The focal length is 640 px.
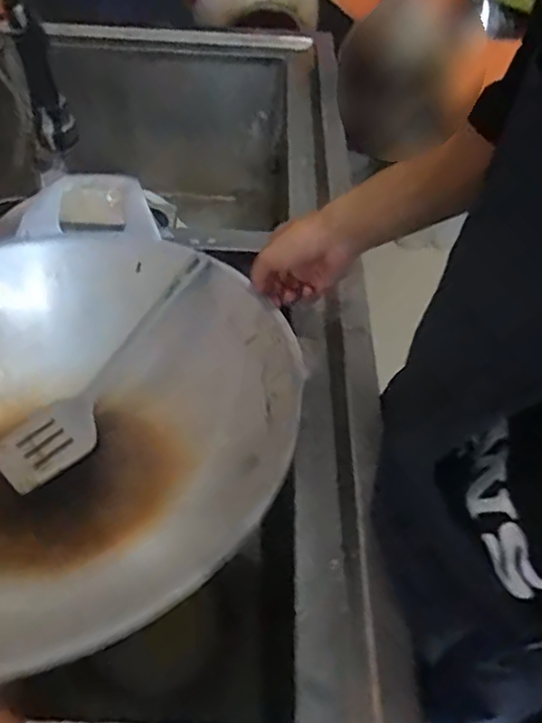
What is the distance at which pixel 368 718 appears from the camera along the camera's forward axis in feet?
1.466

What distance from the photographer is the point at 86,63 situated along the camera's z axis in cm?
114.0

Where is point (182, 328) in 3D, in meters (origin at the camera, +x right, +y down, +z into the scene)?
(-0.099, -0.037, 0.713)

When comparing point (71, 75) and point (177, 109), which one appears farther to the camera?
point (177, 109)

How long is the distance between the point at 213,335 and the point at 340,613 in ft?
1.060

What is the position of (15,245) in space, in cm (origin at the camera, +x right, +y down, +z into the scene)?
(-30.2, -13.7, 75.0)

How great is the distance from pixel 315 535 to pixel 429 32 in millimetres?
1482

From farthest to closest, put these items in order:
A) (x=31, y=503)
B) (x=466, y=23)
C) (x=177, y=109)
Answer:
(x=466, y=23) → (x=177, y=109) → (x=31, y=503)

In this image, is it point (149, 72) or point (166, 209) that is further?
point (149, 72)

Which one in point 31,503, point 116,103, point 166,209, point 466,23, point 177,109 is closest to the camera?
point 31,503

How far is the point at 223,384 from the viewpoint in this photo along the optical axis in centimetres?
67.2

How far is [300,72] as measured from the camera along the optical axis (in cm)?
116.2

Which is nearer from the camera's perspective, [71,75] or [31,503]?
[31,503]

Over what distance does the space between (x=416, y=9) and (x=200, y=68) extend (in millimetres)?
606

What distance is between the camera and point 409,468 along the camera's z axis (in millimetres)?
484

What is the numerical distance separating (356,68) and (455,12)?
29.6 centimetres

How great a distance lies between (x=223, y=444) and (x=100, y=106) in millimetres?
908

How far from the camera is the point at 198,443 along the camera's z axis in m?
0.636

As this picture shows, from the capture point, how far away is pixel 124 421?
0.710m

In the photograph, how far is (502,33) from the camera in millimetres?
1639

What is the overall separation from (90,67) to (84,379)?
0.708 m

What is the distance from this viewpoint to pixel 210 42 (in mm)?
1137

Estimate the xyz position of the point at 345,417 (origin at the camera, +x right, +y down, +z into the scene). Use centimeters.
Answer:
(6.9, 5.2, 60.4)
